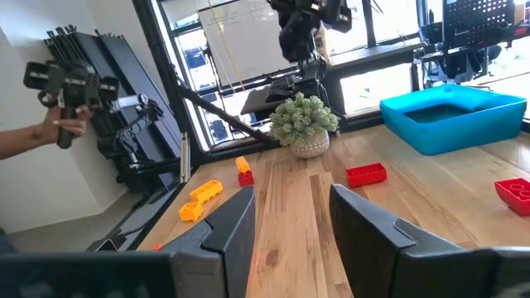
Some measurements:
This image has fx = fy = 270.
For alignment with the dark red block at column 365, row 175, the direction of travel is right.
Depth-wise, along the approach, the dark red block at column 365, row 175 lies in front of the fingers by 32.4 centimeters.
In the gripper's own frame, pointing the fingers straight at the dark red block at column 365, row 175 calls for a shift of 15.5 centimeters right and 14.7 centimeters down.
